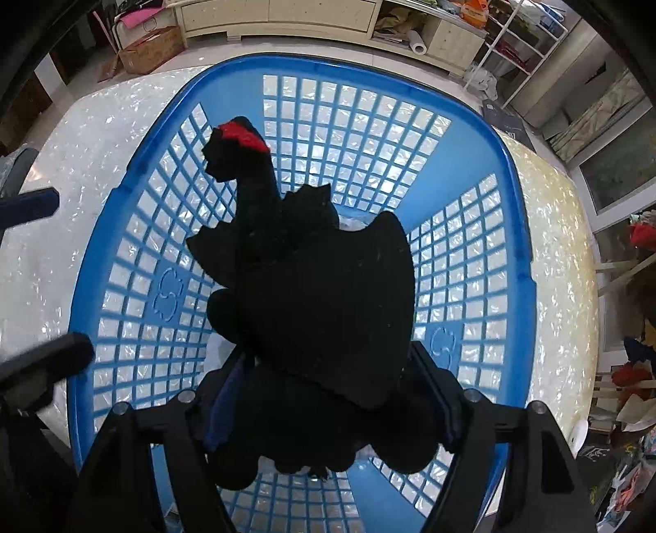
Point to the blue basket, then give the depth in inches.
x=509, y=197, 3.9in
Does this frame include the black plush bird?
yep
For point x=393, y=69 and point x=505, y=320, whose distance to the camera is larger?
point x=393, y=69
